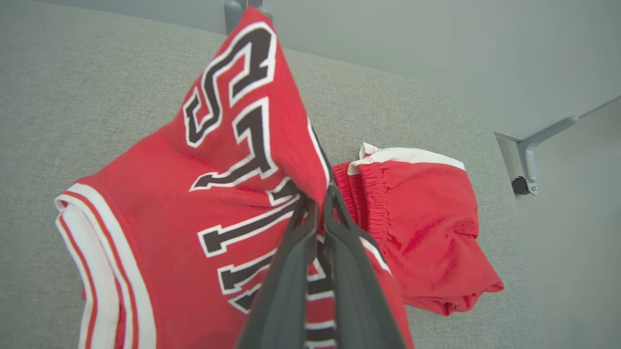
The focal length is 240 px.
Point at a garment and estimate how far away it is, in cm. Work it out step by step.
Position in the image: (404, 185)
Edges: (388, 148), (461, 311)
Span in pixels = sqrt((461 - 388)**2 + (311 - 148)**2) = 179 px
Physical span ~ 17.0 cm
Distance from the camera = focal length * physical span / span in pixels = 240 * 17.0 / 179 = 22.8 cm
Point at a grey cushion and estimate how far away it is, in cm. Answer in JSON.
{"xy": [100, 68], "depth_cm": 24.8}
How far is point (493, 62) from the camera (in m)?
0.572
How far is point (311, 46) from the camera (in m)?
0.614
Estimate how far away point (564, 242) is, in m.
0.736
